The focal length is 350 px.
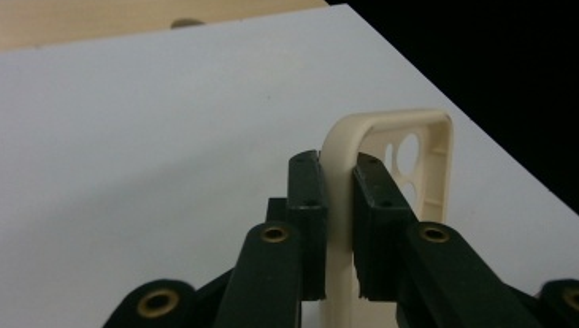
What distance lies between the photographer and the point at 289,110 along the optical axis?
33.9cm

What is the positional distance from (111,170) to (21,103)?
82mm

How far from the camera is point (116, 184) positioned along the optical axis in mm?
239

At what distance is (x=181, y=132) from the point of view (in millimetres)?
282

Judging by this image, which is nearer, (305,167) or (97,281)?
(305,167)

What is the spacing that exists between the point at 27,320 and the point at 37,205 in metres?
0.07

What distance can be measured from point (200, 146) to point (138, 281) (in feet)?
0.36

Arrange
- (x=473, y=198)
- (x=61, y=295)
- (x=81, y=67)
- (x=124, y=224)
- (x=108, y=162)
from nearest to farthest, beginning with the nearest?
(x=61, y=295)
(x=124, y=224)
(x=108, y=162)
(x=81, y=67)
(x=473, y=198)

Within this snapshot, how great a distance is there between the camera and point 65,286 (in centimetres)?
19.6

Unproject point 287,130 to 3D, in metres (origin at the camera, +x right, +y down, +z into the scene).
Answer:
(-0.001, -0.031, 0.322)

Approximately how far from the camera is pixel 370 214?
0.08m

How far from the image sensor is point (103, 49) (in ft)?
1.00

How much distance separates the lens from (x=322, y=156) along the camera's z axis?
10.4cm

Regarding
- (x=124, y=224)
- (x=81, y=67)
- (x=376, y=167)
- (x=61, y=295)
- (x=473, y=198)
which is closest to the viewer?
(x=376, y=167)

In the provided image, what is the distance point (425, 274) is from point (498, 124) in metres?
0.97

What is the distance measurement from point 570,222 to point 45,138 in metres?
0.52

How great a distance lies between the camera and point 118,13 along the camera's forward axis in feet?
1.20

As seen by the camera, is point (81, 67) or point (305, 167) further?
point (81, 67)

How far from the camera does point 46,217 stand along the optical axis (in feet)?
0.70

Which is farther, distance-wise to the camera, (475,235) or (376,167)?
(475,235)

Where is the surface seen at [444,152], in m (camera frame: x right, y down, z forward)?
(0.081, -0.006, 0.176)

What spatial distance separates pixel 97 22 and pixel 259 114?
0.628 feet

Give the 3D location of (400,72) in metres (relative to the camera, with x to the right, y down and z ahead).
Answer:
(0.146, -0.121, 0.444)
